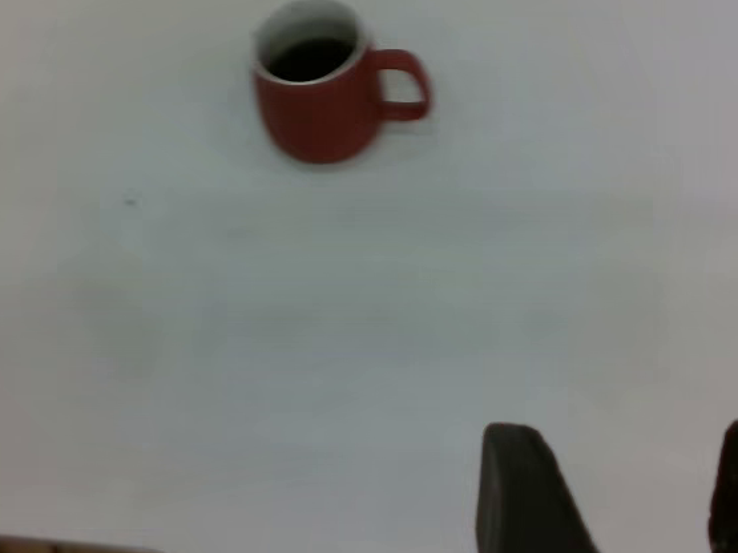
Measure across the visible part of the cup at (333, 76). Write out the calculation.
True size ≈ 10.2 cm
Opposite edges: (292, 3), (370, 142)
Size in the image = √((370 - 292)² + (142 - 3)²) = 159 px
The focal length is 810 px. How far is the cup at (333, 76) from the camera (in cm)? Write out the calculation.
Distance from the camera = focal length × true size / size in the image = 810 × 10.2 / 159 = 52.0 cm
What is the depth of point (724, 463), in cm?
41.4
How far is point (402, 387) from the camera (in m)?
0.454
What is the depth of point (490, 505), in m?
0.102
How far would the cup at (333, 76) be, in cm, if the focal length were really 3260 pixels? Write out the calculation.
Distance from the camera = focal length × true size / size in the image = 3260 × 10.2 / 159 = 209.1 cm
